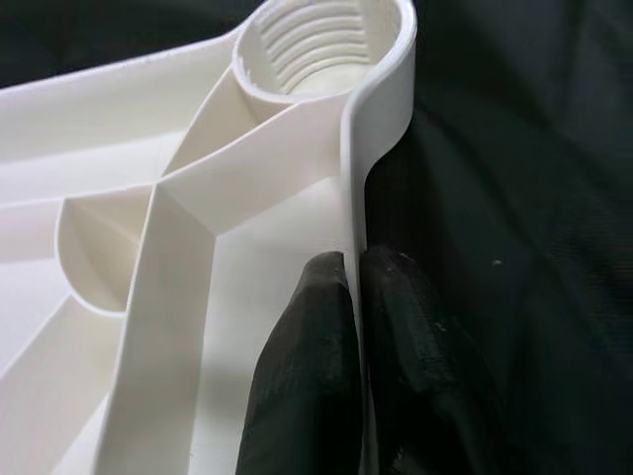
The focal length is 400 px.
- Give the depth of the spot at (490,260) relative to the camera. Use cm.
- 10.4 centimetres
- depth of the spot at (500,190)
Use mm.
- 112 millimetres
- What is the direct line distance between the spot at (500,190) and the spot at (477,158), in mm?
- 12 millimetres
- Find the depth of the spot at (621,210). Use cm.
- 9.9 centimetres
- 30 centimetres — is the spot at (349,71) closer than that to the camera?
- Yes
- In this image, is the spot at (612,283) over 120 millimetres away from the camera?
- No
